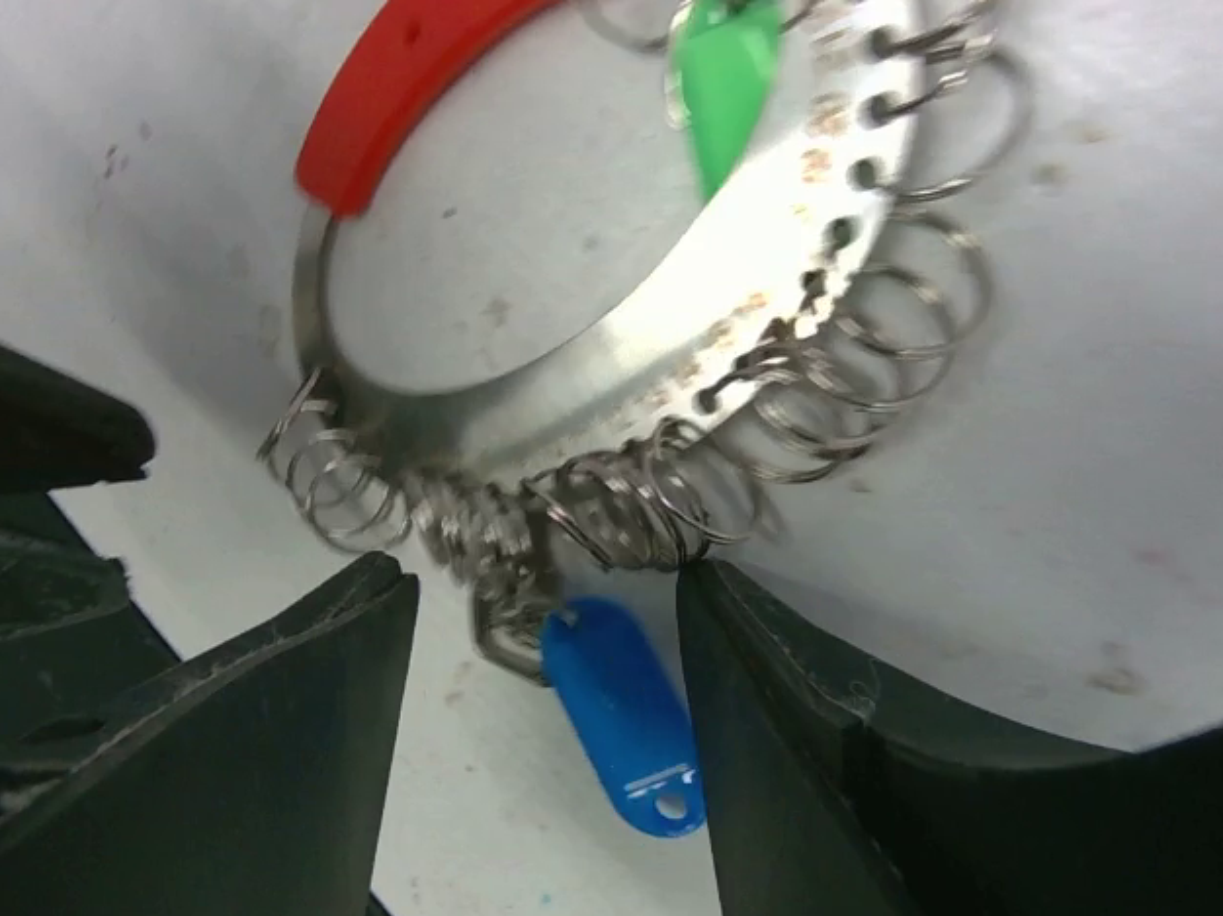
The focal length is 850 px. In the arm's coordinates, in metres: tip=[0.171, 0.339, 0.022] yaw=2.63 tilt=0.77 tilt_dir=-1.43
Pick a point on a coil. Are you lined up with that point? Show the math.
Coil: pixel (626, 502)
Where the gripper would land if lowered vertically: (578, 547)
Offset right in the picture ~ 0.010 m
Offset up in the picture ~ 0.011 m
Picture right, in the arm's axes = (cos(yaw), sin(yaw)) = (cos(2.63), sin(2.63)) = (-0.872, 0.490)
Picture up, in the arm's axes = (-sin(yaw), cos(yaw)) = (-0.490, -0.872)
Move = offset right * picture right + offset up * picture up = 0.010 * (-0.872, 0.490) + 0.011 * (-0.490, -0.872) = (-0.014, -0.005) m
Goal = tip + move = (0.171, 0.339) + (-0.014, -0.005) = (0.157, 0.334) m
Length of the move = sqrt((-0.014)**2 + (-0.005)**2) = 0.015 m
Lined up (within 0.02 m)? 0.015 < 0.02, so yes
